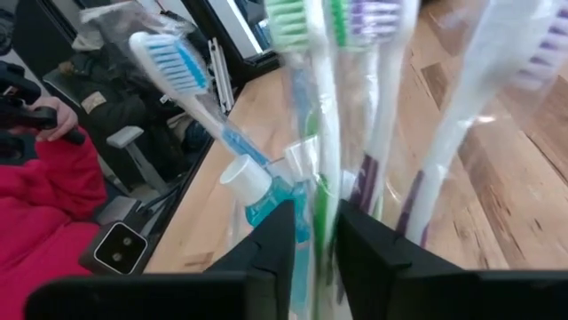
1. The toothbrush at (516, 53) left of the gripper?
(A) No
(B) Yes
A
